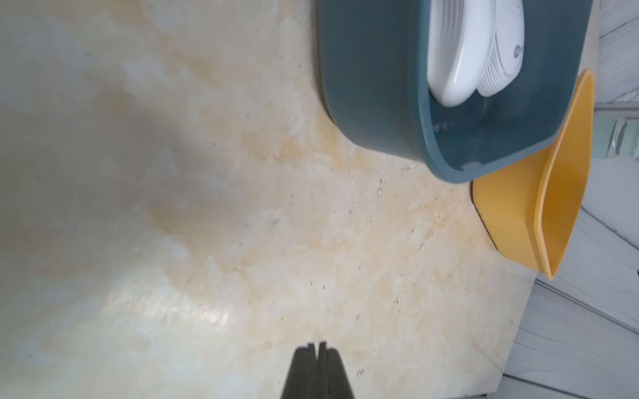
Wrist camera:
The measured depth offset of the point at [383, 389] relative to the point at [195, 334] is 14.9 centimetres.
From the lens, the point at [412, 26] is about 9.5 centimetres away.
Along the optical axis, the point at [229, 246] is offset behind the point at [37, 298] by 4.3 centimetres.
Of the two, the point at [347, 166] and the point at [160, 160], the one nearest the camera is the point at [160, 160].
